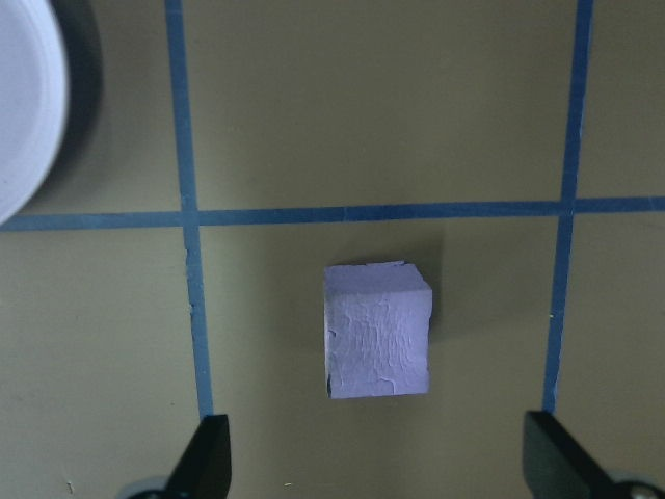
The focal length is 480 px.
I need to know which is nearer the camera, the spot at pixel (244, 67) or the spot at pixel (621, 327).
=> The spot at pixel (244, 67)
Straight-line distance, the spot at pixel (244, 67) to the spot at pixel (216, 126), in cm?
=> 3.8 cm
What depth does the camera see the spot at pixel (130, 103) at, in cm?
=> 28.4 cm
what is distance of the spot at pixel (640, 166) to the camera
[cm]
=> 30.1 cm
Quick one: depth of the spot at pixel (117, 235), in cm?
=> 30.1 cm
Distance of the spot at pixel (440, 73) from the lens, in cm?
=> 28.6 cm
